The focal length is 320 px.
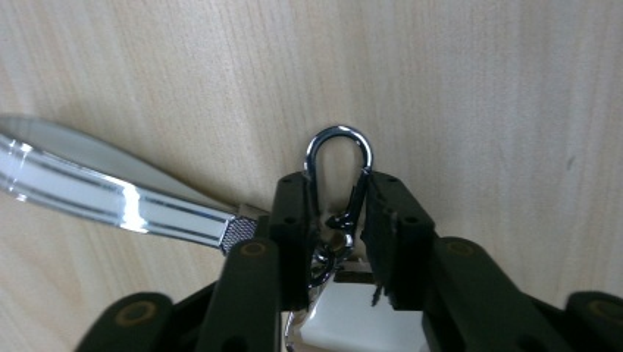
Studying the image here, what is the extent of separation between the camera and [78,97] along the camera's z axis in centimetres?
10.1

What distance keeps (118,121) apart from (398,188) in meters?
0.09

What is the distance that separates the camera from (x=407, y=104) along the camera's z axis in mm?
99

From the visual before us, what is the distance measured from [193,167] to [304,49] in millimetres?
53

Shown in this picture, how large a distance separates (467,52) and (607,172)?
6.3 centimetres

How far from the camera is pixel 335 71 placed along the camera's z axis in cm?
9.7

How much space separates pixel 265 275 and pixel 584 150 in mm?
109

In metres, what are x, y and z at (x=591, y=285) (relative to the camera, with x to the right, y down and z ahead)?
(0.104, 0.041, 0.118)

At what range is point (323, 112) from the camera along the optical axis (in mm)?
101

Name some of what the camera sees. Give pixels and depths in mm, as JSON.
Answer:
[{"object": "wooden table", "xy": [476, 88], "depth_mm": 97}, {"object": "small metal snap hook", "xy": [338, 192], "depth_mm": 92}]

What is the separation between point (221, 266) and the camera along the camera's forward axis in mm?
103

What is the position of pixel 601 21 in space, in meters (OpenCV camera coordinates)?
(0.083, -0.044, 0.091)

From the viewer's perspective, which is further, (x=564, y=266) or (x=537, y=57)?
(x=564, y=266)

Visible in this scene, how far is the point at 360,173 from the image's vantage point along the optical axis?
3.56 inches

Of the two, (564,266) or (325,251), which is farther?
(564,266)

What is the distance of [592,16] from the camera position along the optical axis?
0.297 ft

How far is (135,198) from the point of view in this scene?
88 mm
